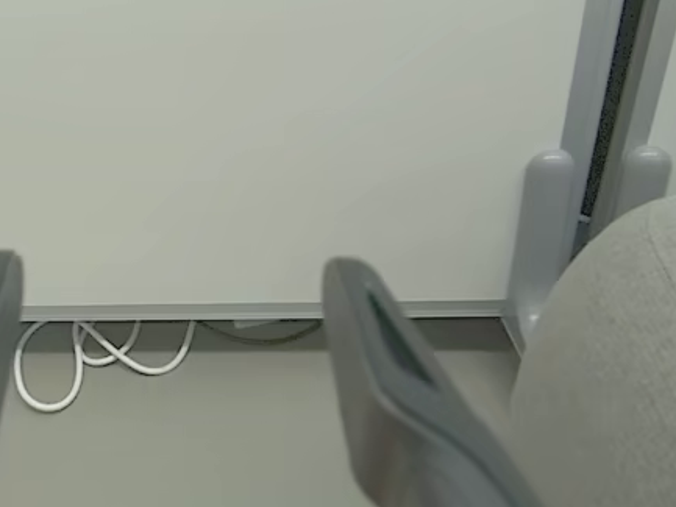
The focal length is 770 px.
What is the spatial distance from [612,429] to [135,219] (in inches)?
19.14

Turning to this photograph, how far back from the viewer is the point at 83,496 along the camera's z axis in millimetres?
671

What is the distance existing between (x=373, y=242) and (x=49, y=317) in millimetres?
350

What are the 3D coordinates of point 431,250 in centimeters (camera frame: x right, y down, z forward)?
(8.6, -0.3, 77.2)

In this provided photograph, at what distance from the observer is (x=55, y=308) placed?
0.777 m

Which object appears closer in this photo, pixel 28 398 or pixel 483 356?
pixel 28 398

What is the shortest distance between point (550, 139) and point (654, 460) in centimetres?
42.2

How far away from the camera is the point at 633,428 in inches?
14.27

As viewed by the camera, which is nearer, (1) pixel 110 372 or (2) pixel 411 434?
(2) pixel 411 434

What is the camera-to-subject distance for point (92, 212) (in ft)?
2.350

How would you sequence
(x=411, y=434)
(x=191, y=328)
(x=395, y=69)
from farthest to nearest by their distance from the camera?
(x=191, y=328) > (x=395, y=69) > (x=411, y=434)

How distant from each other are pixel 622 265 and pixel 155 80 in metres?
0.405

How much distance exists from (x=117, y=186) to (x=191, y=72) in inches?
5.32

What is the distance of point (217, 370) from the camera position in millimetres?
822

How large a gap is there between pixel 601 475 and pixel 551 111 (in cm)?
40.1

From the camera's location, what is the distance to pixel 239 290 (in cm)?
78.0

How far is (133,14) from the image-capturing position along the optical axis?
0.617m

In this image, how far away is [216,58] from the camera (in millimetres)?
646

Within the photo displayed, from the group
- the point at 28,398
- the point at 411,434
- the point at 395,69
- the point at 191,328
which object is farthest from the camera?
the point at 191,328

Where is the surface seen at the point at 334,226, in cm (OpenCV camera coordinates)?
(-0.5, -2.5, 74.9)

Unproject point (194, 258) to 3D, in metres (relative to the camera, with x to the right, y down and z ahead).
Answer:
(-0.144, 0.005, 0.754)

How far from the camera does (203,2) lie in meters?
0.618
